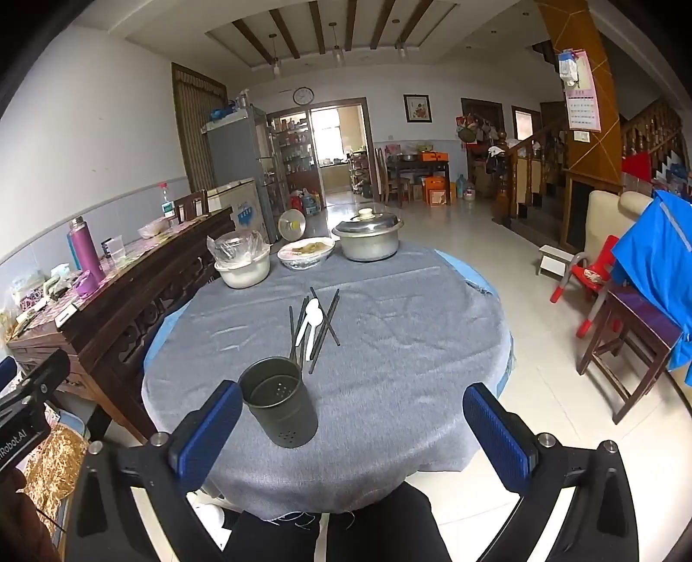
**Question:** What's the depth of the dark perforated metal holder seen at 279,404 in this frame? Tell me briefly.
**Answer:** 265 mm or so.

**Question:** What's the depth of the lidded metal pot seen at 368,238 in this frame? Tell me briefly.
**Answer:** 739 mm or so.

**Question:** What's the depth of the plastic-covered white bowl seen at 243,264 in this frame? Tell me briefly.
**Answer:** 708 mm or so.

**Question:** What's the depth of the round table seen at 411,346 in this frame? Tell me briefly.
**Answer:** 458 mm or so.

